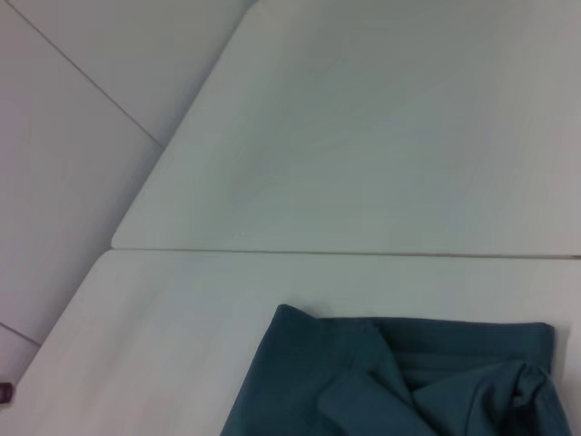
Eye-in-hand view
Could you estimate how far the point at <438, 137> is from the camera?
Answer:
57.7 cm.
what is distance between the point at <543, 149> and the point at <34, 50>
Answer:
69.8 cm.
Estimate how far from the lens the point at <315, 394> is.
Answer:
47.5 cm.
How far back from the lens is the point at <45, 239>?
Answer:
83.8 cm.
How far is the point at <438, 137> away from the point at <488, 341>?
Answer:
24.2 cm.
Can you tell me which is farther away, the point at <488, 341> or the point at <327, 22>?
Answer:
The point at <327, 22>.
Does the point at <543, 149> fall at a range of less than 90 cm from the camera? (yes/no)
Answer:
Yes.
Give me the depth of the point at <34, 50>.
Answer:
80.3 cm.
